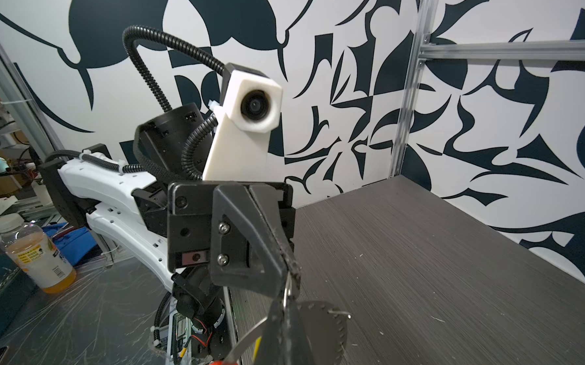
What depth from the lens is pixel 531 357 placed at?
1.259 ft

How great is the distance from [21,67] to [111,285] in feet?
1.545

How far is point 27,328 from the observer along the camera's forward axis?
440mm

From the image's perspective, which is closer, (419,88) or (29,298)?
(29,298)

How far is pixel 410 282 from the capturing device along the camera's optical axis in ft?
1.654

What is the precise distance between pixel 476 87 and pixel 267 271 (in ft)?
2.553

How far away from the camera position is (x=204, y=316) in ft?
1.295

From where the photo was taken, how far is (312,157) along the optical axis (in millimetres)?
767

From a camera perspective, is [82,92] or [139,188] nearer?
[139,188]

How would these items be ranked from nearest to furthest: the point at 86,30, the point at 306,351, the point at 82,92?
the point at 306,351, the point at 86,30, the point at 82,92

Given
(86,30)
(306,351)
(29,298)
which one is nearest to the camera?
(306,351)

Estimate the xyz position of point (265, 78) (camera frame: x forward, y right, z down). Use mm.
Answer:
(143, -18, -63)

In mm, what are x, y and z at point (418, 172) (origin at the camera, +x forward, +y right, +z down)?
(846, 468, -35)

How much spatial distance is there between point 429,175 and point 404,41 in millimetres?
425

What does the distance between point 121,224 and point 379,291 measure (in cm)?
53.0

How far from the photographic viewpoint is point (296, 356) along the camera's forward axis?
0.207 ft

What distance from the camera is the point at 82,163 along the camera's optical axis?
351 mm

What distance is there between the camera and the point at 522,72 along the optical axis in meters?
0.538

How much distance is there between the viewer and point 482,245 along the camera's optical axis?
0.580 meters

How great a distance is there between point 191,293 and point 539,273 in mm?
731

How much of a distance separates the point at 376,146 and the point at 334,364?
0.817 metres

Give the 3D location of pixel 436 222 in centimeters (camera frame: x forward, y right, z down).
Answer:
(65.5, 41.4, 11.1)

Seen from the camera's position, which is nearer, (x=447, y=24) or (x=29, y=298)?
(x=29, y=298)
